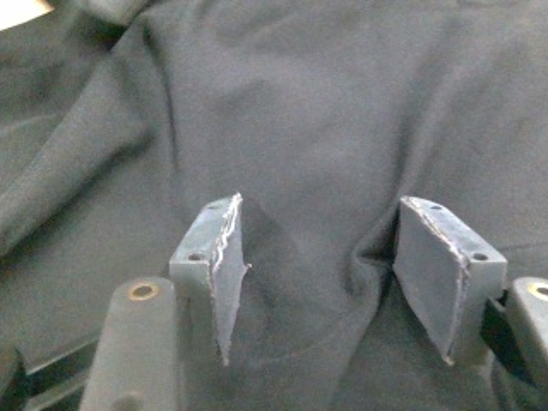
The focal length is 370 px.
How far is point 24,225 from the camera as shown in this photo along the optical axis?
132 millimetres

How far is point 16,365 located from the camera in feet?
0.184

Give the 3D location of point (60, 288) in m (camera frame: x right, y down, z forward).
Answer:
(-0.069, 0.027, 0.122)

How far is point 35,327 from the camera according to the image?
0.113m

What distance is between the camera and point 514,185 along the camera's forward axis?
0.400 ft

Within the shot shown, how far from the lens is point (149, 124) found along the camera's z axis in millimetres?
161

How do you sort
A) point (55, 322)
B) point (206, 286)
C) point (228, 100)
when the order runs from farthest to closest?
point (228, 100) > point (55, 322) > point (206, 286)

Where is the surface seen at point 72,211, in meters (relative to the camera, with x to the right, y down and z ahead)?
(-0.075, 0.002, 0.141)

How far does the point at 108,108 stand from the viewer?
16.0 centimetres

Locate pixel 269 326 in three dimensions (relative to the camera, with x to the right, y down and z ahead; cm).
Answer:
(-0.1, 3.4, 10.6)

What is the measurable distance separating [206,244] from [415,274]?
0.172 ft

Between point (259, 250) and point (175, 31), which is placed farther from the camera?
point (175, 31)

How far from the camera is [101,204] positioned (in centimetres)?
14.2

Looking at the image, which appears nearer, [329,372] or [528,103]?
[329,372]

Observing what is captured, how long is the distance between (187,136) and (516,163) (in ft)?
0.401

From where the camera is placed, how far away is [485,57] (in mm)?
159

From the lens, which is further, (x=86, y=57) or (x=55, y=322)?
(x=86, y=57)

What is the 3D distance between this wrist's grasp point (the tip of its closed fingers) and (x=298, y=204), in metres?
0.019

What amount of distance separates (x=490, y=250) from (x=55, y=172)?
0.141 m

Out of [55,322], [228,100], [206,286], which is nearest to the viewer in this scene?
[206,286]

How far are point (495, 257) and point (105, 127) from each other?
14.5cm

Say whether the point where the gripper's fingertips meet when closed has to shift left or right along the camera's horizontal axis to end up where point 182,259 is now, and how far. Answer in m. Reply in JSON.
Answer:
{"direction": "left", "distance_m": 0.030}

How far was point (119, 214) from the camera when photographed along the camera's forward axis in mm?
139

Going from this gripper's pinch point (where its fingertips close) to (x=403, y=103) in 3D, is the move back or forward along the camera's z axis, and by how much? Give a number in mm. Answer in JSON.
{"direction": "forward", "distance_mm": 39}

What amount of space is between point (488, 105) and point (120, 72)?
0.158 metres

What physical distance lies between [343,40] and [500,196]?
3.97 inches

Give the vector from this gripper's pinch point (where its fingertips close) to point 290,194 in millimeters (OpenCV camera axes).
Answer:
(-7, -10, 19)
